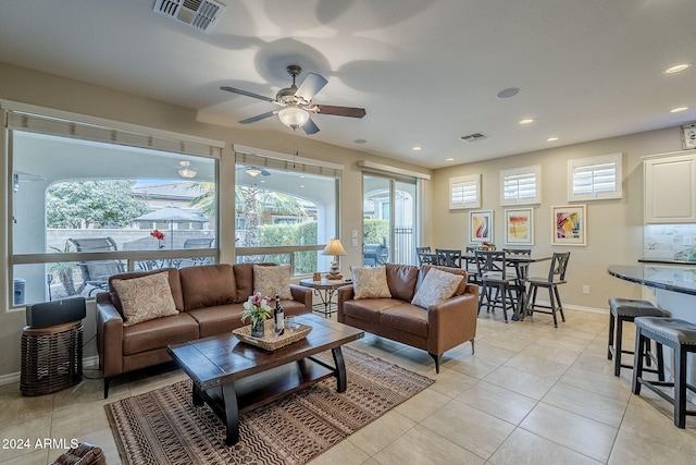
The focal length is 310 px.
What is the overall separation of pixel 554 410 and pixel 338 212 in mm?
3904

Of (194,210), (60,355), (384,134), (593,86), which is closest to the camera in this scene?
(60,355)

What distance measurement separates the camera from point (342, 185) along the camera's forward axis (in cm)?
540

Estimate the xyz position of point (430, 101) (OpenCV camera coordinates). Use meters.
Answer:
(0.94, -1.50, 3.56)

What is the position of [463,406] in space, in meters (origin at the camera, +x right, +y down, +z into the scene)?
(0.87, 1.30, 2.32)

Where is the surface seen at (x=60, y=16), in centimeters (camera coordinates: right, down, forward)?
(-200, -150, 216)

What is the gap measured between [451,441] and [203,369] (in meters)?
1.60

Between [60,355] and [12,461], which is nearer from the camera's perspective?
[12,461]

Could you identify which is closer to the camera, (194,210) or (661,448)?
(661,448)

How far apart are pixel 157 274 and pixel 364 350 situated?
231 centimetres

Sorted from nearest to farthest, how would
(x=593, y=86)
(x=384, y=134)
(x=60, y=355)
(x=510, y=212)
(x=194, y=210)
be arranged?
(x=60, y=355) → (x=593, y=86) → (x=194, y=210) → (x=384, y=134) → (x=510, y=212)

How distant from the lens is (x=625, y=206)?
4.78m

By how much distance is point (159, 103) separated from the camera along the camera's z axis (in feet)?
11.7

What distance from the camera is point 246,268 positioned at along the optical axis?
3.83 m

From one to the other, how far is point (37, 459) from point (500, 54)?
4.24 metres

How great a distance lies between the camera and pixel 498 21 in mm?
2180

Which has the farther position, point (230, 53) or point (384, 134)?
point (384, 134)

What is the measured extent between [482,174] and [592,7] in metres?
4.55

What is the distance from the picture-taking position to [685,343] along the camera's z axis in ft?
6.56

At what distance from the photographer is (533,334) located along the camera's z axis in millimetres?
3938

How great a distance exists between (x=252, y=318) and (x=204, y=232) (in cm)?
215

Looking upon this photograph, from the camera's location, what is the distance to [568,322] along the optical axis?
4461 mm

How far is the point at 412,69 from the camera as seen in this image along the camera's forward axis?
2828 mm
